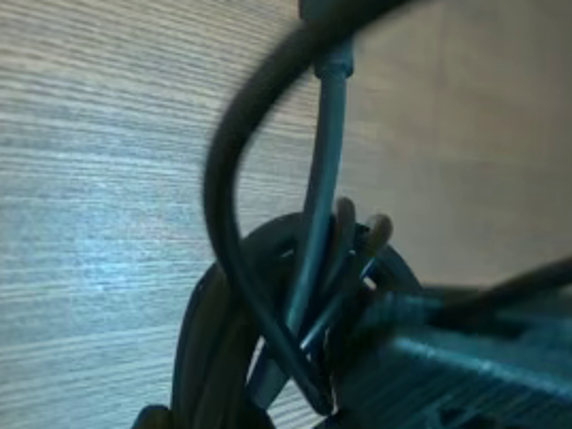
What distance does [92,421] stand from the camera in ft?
0.799

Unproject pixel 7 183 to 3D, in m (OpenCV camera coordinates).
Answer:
(-0.089, -0.010, 0.213)

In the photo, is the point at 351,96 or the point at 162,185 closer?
the point at 162,185

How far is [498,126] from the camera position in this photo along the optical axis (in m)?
0.529

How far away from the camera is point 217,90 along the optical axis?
289mm

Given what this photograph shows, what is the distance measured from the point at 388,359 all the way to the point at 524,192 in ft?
1.672

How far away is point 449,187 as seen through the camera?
1.534ft

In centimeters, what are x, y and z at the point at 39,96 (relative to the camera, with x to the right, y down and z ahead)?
(-8.2, -3.9, 22.1)

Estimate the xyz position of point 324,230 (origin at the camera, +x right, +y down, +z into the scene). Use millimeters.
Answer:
(6, 2, 110)

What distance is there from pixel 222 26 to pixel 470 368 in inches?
8.80

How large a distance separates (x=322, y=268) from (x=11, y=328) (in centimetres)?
14.4

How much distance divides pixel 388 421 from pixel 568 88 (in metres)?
0.619

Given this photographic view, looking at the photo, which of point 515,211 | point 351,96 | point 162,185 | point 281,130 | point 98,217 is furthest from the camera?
point 515,211

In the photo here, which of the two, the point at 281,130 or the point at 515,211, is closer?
the point at 281,130

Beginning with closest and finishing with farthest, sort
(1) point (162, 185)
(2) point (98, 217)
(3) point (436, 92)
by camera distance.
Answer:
(2) point (98, 217), (1) point (162, 185), (3) point (436, 92)

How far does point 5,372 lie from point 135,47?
0.409 ft

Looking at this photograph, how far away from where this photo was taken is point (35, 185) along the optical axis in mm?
221

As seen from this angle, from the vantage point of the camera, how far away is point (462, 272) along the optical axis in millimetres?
487

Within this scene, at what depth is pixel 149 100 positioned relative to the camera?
25.9 cm

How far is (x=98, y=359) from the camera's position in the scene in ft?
0.801

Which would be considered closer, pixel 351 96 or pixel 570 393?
pixel 570 393

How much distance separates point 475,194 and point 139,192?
0.308 meters

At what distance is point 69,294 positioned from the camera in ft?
0.765
